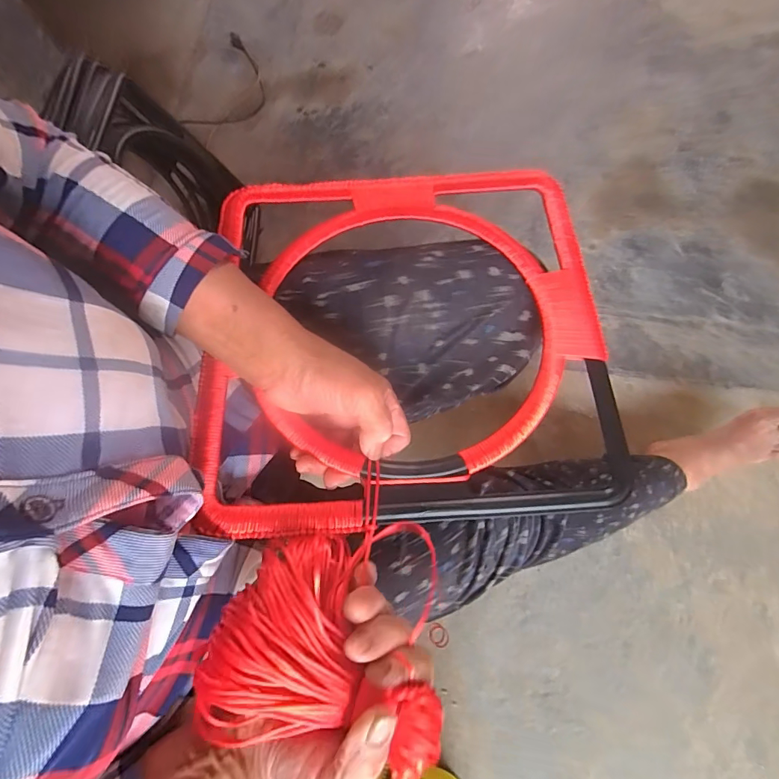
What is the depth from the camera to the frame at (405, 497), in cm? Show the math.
Opposite edges: (193, 429), (623, 429)
True span across the view ≈ 36.3 cm
Apparent span = 623 − 193 = 430 px
Focal length ≈ 420 px
Depth = focal length × true span ÷ apparent span = 420 × 36.3 ÷ 430 = 35.5 cm
